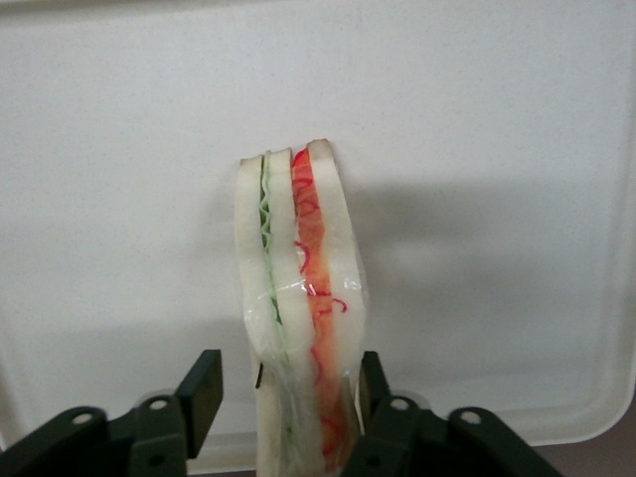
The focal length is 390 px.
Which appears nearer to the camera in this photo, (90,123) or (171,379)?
(90,123)

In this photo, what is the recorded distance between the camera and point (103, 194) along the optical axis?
198 mm

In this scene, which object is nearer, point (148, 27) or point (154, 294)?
point (148, 27)

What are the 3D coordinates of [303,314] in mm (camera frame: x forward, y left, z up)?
(144, 6, -26)

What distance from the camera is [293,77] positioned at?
0.184 meters

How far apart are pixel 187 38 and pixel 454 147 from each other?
139 mm

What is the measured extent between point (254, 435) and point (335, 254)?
151 millimetres

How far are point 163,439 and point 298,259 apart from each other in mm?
80

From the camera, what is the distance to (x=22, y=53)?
17.9cm

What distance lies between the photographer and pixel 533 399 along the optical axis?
0.237 m

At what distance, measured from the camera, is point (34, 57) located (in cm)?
18.0

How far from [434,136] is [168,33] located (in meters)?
0.136

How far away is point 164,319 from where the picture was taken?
0.714ft

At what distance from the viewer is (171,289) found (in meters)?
0.213

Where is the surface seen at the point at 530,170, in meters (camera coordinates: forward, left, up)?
(0.198, -0.108, 0.038)

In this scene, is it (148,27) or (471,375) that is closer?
(148,27)

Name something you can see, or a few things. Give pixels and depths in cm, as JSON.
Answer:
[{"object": "tray", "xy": [497, 149], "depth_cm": 19.5}, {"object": "sandwich", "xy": [286, 376], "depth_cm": 13.7}]

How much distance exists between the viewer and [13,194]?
0.647 ft
